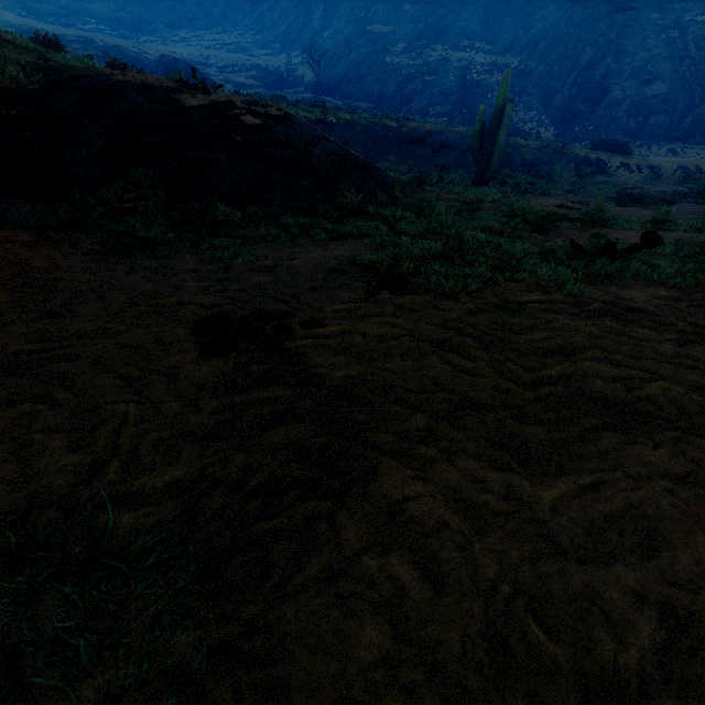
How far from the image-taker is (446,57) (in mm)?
47125

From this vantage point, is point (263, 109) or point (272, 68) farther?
point (272, 68)

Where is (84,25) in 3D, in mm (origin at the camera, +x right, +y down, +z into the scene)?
(-48272, -58779, 63438)

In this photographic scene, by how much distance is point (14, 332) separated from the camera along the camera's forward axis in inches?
88.6

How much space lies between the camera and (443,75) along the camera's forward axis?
43656 mm

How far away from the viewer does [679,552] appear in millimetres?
1068

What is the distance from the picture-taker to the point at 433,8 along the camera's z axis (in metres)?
57.3

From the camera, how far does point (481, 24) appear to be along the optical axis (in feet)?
178

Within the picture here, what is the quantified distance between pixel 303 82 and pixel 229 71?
11.5 m

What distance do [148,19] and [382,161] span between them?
90.3 m

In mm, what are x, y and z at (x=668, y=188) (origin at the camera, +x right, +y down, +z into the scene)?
(17361, -8998, 19391)

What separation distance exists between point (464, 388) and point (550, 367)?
2.00 feet

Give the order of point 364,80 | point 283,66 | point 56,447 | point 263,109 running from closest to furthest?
point 56,447 < point 263,109 < point 364,80 < point 283,66

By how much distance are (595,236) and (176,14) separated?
10977cm

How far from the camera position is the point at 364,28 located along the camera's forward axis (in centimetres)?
5575

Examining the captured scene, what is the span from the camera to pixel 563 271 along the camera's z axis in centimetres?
389

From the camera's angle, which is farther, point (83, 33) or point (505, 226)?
point (83, 33)

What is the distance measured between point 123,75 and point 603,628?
30.5ft

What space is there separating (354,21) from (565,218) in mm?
72235

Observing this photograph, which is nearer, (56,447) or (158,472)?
(158,472)

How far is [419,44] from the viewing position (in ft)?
170

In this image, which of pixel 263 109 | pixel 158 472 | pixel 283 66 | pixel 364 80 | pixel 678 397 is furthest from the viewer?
pixel 283 66

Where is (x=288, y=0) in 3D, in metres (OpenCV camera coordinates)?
(-13.73, -75.01, 75.12)
